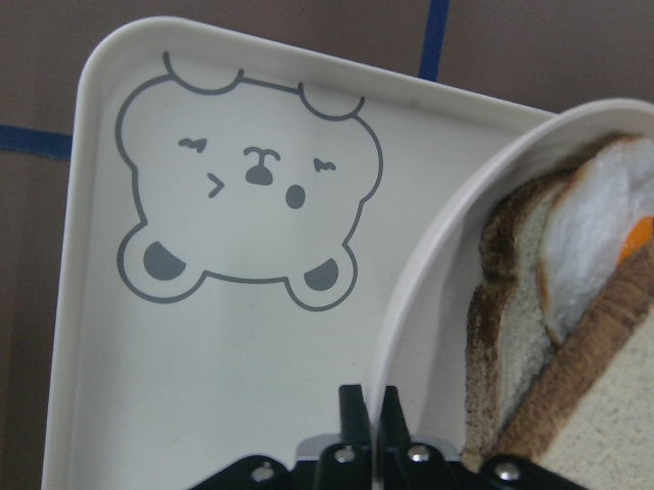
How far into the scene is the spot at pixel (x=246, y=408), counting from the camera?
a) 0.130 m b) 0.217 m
b
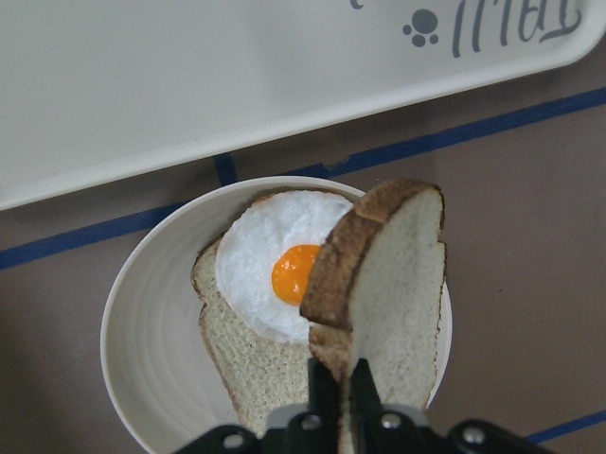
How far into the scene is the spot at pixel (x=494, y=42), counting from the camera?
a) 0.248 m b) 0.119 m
a
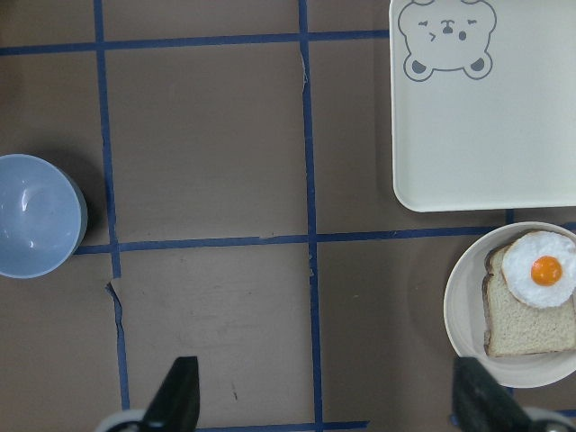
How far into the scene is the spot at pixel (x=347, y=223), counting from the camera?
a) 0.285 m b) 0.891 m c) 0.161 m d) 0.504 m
d
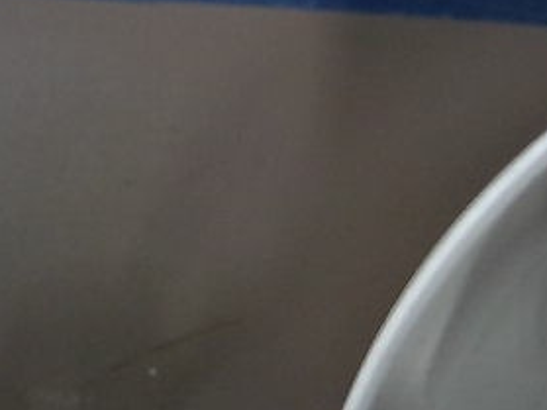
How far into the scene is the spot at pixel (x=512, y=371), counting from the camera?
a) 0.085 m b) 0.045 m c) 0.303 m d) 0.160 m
d
